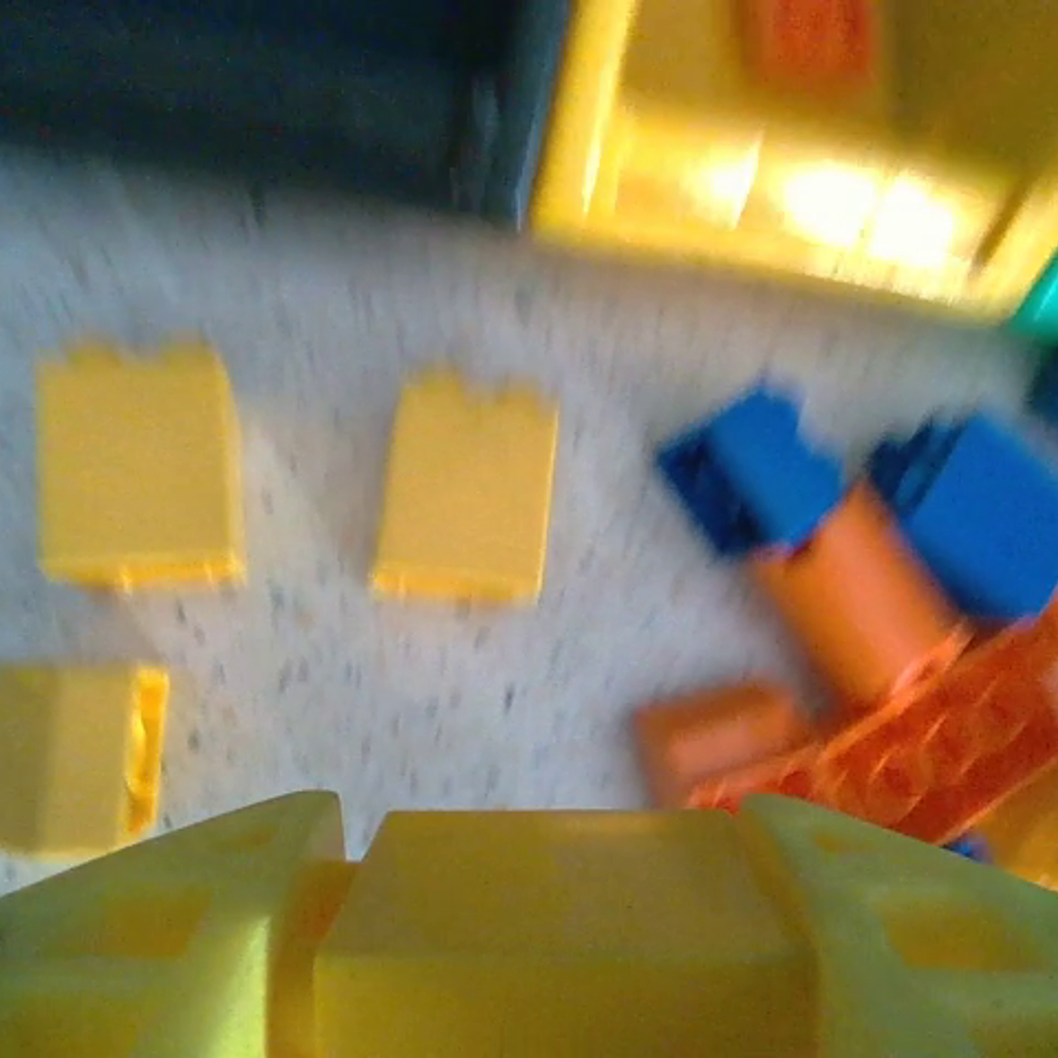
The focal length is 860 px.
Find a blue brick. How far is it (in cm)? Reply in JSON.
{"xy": [992, 519], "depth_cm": 19.0}
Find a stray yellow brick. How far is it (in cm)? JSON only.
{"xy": [60, 781], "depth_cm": 14.0}
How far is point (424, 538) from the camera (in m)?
0.159
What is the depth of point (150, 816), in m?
0.167
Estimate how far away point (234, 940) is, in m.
0.062
